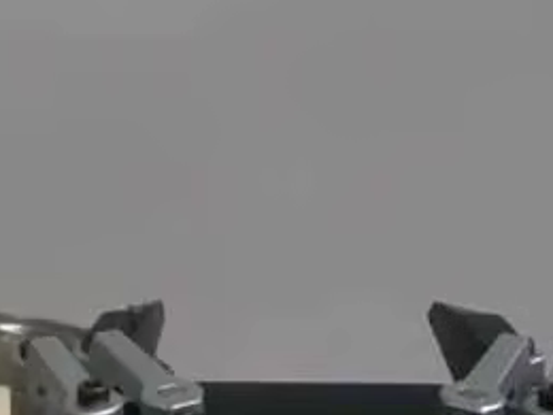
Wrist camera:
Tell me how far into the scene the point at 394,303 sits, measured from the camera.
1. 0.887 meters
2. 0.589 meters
2
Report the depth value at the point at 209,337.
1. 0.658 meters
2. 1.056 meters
1
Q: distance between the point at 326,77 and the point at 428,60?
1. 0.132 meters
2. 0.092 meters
2
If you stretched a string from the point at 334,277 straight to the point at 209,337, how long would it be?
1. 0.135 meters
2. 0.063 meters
1
